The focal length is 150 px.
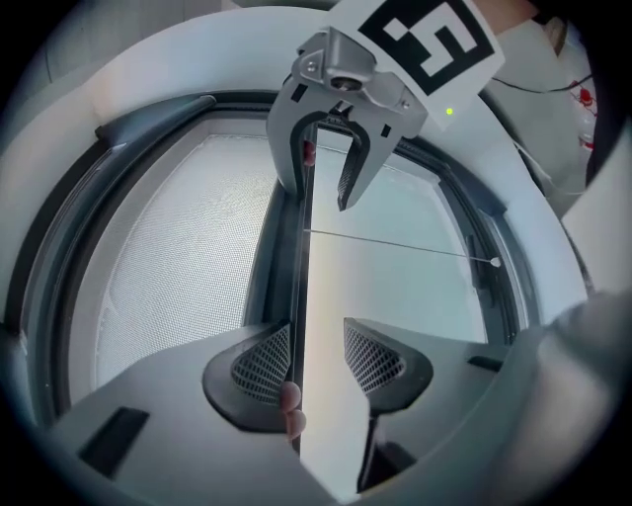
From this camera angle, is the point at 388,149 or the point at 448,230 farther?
the point at 448,230

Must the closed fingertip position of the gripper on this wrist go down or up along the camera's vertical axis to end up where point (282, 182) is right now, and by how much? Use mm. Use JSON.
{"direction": "up", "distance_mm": 117}

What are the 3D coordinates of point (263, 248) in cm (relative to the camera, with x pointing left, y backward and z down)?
(4.9, -12.9, -0.2)

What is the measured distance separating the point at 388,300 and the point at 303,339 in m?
0.148

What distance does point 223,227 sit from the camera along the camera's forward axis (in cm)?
20.2

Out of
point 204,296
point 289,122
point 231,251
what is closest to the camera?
point 289,122

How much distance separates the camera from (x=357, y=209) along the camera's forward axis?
10.88 inches

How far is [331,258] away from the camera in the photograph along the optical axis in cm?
21.6

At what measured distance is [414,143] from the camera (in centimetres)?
35.4

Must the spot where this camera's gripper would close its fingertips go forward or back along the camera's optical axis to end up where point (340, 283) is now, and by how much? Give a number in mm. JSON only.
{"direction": "forward", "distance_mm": 91}

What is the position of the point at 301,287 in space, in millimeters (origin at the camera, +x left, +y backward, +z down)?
(14, -127, 32)

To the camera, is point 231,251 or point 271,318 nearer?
point 271,318

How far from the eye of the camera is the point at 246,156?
0.288 meters

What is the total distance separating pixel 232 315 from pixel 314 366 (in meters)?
0.112

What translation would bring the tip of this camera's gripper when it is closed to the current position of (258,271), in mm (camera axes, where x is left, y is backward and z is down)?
(58, -11, -36)

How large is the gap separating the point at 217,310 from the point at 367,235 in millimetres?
249

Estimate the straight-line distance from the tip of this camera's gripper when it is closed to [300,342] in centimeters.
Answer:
3.1

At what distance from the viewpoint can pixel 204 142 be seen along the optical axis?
0.958ft

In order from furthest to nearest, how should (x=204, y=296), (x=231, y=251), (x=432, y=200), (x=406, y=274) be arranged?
(x=432, y=200)
(x=406, y=274)
(x=231, y=251)
(x=204, y=296)

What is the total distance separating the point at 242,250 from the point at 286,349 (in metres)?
0.144

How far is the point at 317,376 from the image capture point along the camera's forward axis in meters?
0.142

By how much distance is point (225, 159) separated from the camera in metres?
0.273

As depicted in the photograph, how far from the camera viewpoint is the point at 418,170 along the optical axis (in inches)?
15.55

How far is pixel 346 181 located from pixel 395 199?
25.0cm

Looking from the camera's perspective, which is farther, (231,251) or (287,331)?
(231,251)

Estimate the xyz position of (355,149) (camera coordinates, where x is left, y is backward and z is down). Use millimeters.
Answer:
(-33, -117, -90)

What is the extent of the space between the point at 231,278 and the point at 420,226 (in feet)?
1.234
